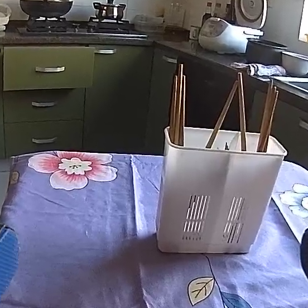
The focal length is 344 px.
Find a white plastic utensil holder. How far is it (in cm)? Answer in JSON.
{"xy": [221, 188], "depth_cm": 39.8}
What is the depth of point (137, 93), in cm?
204.4
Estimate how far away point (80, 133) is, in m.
2.000
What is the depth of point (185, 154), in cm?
37.6
